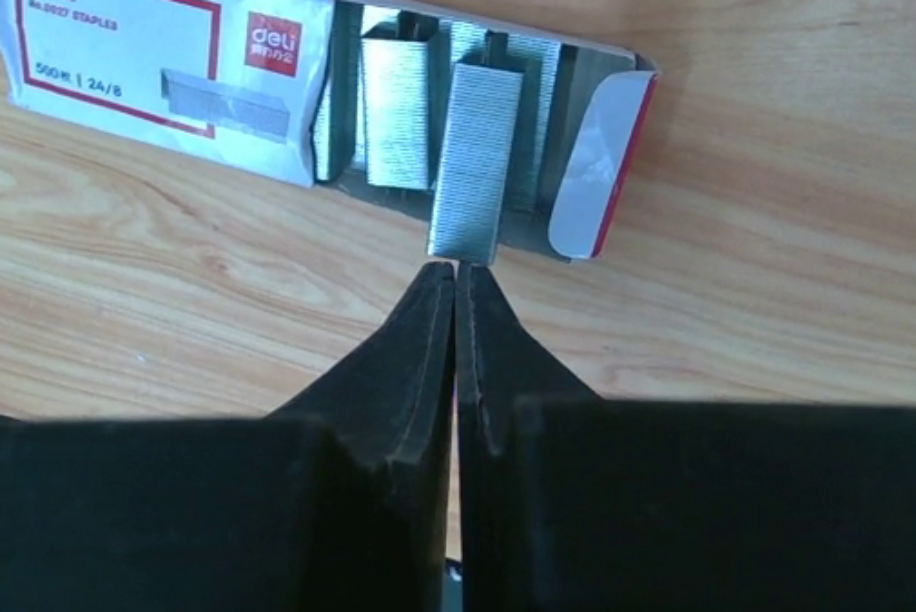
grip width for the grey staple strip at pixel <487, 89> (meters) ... 0.012
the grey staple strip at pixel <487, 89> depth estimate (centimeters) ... 13.3
